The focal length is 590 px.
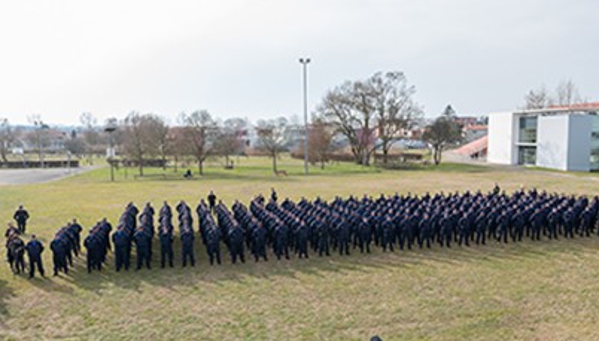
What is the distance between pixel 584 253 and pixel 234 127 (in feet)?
198

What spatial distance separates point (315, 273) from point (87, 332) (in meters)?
6.86

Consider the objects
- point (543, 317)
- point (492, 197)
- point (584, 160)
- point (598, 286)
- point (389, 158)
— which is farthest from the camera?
point (389, 158)

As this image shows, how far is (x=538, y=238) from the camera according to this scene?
2100 cm

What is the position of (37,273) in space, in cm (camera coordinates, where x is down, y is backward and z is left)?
(309, -1738, 781)

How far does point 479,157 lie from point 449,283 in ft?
215

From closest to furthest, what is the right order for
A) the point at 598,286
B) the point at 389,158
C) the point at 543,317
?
the point at 543,317 → the point at 598,286 → the point at 389,158

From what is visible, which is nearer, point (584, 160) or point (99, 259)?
point (99, 259)

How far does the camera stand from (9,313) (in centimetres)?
1346

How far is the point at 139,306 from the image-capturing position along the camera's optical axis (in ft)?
45.6

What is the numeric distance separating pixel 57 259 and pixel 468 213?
523 inches

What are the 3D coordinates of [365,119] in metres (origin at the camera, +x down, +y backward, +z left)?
(-5.11, -62.75, -6.90)

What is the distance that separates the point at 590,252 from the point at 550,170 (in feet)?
124

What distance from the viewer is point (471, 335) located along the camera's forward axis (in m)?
11.5

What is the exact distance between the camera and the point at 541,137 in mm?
56652

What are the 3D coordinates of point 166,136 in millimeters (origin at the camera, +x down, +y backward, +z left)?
(-3163, -57698, 12903)

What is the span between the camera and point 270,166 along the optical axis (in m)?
64.9

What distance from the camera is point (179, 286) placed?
15651 mm

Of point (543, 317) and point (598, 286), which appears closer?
point (543, 317)

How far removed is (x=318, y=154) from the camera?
63.6 metres

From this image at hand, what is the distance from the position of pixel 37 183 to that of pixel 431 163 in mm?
40173

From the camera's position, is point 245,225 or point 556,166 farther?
point 556,166

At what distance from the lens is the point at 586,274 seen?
16.2 meters
